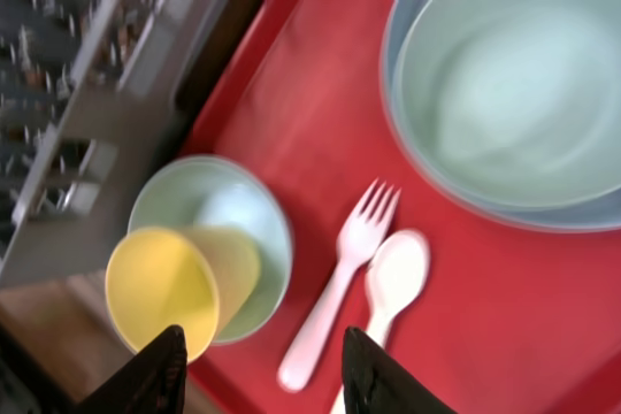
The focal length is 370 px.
Operator: where's the white utensil handle near <306, 349> from the tool tip, lateral vertical and depth
Robot: Right by 2.9cm; down by 12.6cm; forward by 12.3cm
Operator: Should you shift left or right to be lined up with the red tray near <513, 335>?
Robot: Right
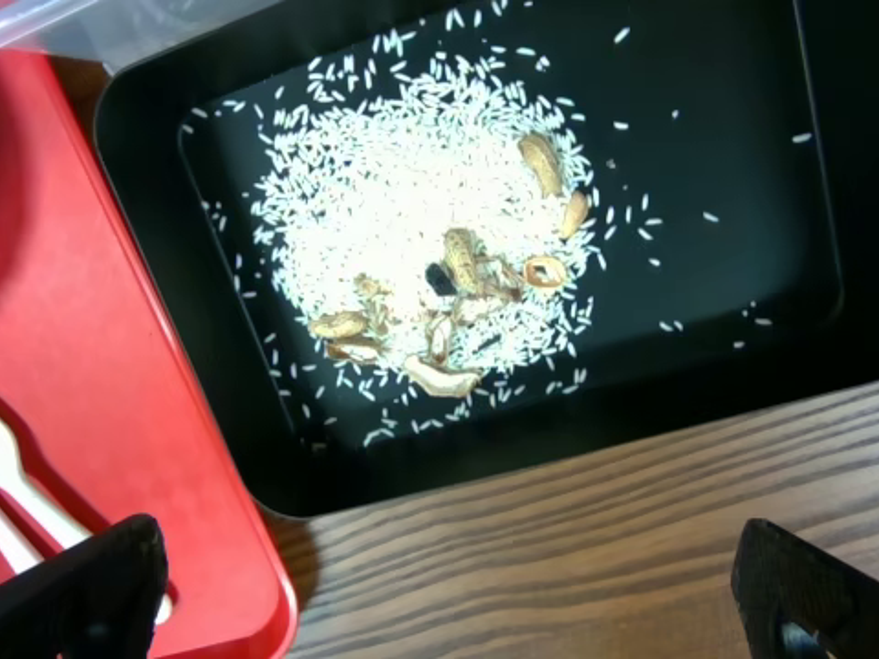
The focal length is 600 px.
Operator: where's the black tray near <773, 70> from the tool tip, lateral vertical and depth
Robot: Right by 12.1cm; up by 6.8cm; forward by 17.1cm
Operator: Should you shift left or right to be lined up with the red tray near <48, 345>?
Robot: Left
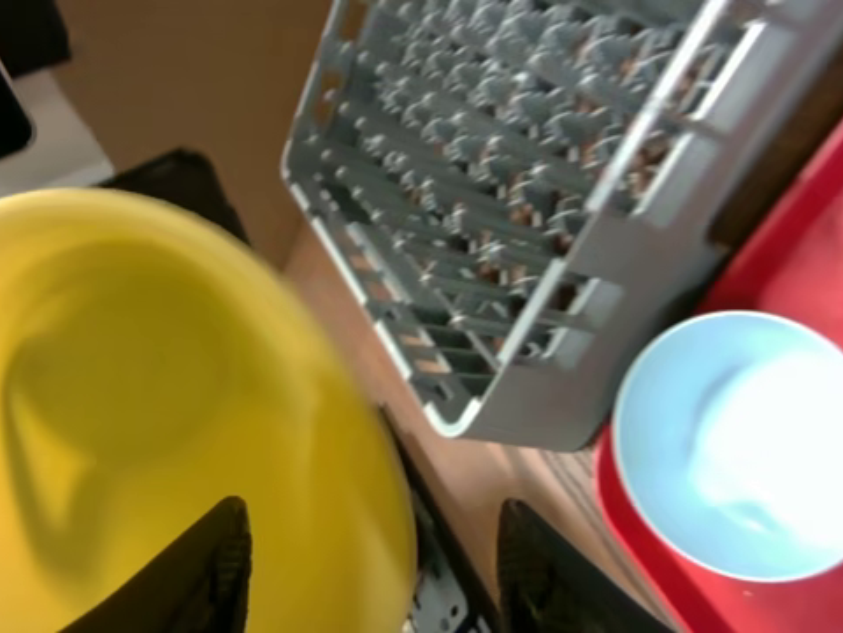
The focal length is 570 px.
Operator: Should you shift left or right to be lined up with the red tray near <836, 264>?
Robot: Right
